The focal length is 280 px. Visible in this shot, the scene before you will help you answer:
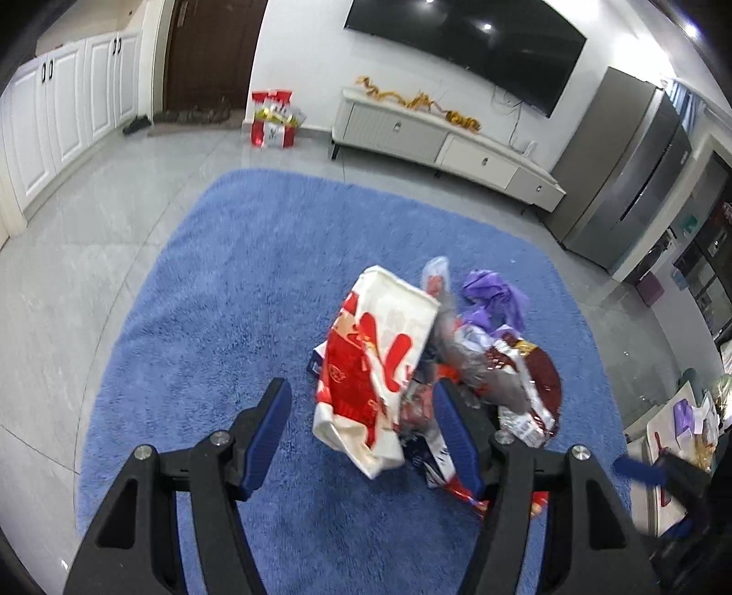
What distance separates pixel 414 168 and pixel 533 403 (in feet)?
6.05

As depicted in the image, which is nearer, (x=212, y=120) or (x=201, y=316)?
(x=201, y=316)

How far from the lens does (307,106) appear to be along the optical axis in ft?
4.66

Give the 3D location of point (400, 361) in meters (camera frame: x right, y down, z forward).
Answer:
(0.024, 0.033, 0.173)

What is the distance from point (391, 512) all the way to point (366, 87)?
1809mm

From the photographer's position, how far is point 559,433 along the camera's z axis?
0.748 ft

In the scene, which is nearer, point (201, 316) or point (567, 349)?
point (201, 316)

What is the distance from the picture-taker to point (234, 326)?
0.696 ft

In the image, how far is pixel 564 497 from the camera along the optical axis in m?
0.05

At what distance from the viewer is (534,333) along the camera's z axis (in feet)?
1.01

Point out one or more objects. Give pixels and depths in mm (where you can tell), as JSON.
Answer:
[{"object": "blue rug", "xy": [220, 293], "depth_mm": 226}, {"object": "door", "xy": [212, 53]}, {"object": "grey fridge", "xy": [627, 174]}, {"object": "dark red snack wrapper", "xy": [531, 389], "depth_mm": 211}, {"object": "low white TV cabinet", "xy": [439, 142], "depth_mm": 1436}]

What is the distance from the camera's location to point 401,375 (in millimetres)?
166

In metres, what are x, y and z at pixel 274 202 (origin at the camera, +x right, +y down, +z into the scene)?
(-0.108, -0.131, 0.320)

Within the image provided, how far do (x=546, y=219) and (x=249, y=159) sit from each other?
2.29 metres

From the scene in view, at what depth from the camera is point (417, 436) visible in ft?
0.54

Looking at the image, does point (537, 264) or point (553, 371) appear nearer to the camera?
point (553, 371)

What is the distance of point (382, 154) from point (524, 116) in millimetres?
1153

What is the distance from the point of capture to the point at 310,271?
10.57 inches
